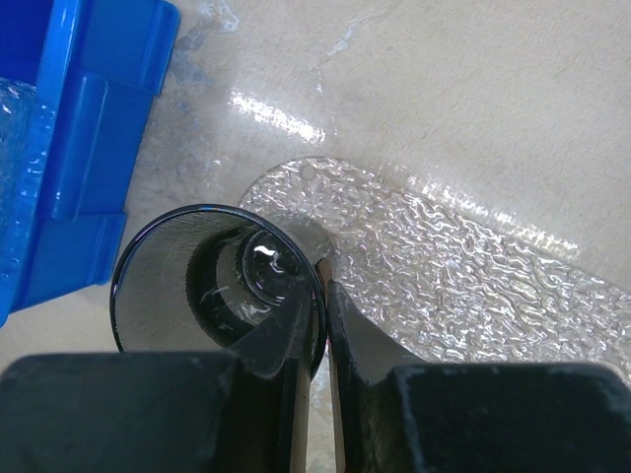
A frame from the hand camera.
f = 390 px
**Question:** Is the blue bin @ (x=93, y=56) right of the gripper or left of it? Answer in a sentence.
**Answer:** With the gripper as reference, the blue bin @ (x=93, y=56) sits to the left.

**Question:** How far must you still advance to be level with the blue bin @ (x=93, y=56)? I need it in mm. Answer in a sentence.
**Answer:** The remaining forward travel before the fingers are even with the blue bin @ (x=93, y=56) is 102mm.

